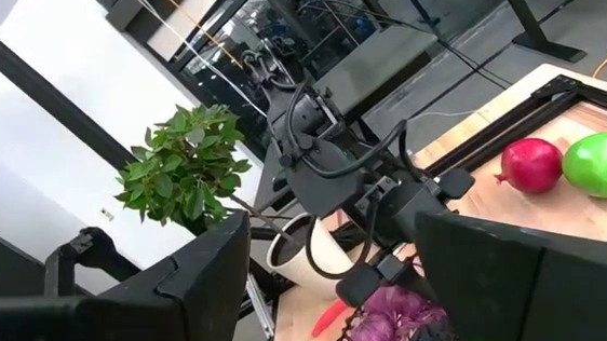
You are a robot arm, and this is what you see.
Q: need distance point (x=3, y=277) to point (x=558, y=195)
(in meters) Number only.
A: 2.8
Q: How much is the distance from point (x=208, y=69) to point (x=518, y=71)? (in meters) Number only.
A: 2.8
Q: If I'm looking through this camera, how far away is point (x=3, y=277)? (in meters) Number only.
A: 2.1
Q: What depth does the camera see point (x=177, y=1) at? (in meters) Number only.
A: 3.4
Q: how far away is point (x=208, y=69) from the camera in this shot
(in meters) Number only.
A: 3.7
